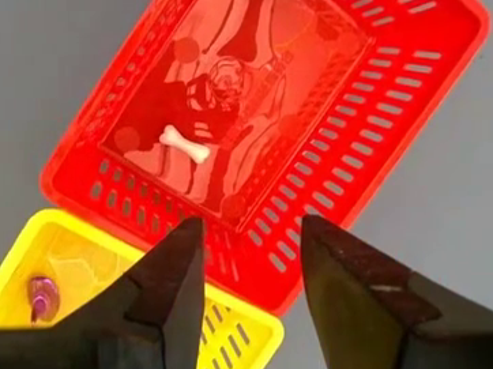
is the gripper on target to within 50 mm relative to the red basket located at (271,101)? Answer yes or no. Yes
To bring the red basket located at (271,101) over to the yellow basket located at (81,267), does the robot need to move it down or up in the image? Down
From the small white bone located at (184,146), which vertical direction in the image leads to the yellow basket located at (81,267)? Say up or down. Down
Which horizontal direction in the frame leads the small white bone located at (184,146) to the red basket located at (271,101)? Right
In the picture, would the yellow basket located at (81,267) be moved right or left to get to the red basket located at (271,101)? Right
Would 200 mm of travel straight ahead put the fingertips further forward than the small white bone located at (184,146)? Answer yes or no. Yes
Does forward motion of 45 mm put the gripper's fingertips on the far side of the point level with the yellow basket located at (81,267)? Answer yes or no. No
